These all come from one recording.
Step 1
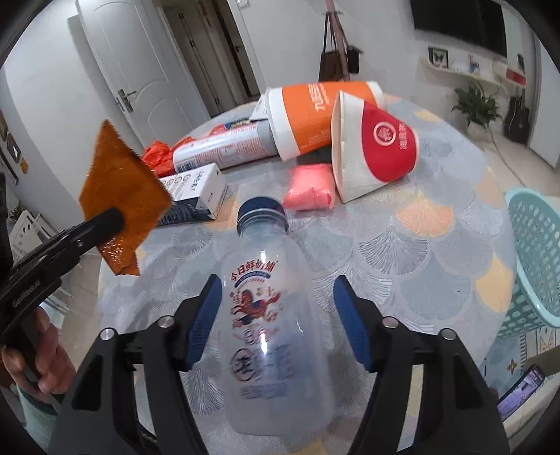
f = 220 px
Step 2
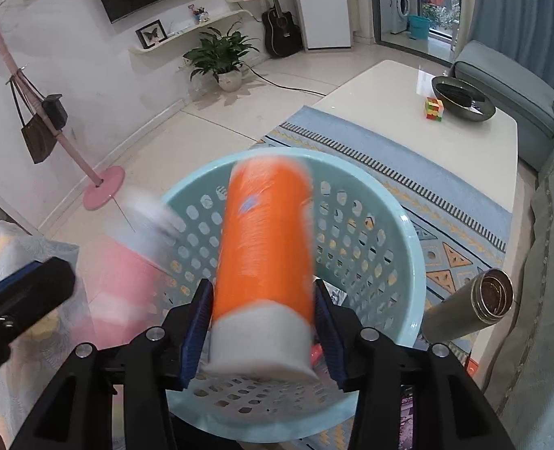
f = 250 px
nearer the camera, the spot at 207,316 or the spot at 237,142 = the spot at 207,316
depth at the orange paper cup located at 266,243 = 4.0 inches
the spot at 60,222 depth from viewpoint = 49.8 inches
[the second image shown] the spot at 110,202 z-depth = 48.6 inches
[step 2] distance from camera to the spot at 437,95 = 24.5 inches
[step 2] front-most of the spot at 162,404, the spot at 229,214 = the spot at 162,404
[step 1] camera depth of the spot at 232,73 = 100.2 inches
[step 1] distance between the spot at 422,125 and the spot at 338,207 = 7.5 inches
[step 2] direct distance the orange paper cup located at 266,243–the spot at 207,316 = 1.5 inches
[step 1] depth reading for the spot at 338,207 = 7.3 inches
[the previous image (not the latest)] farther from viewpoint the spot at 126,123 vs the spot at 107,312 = the spot at 126,123
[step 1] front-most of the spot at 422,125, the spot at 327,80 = the spot at 422,125
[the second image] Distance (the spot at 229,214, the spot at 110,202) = 58.1 inches
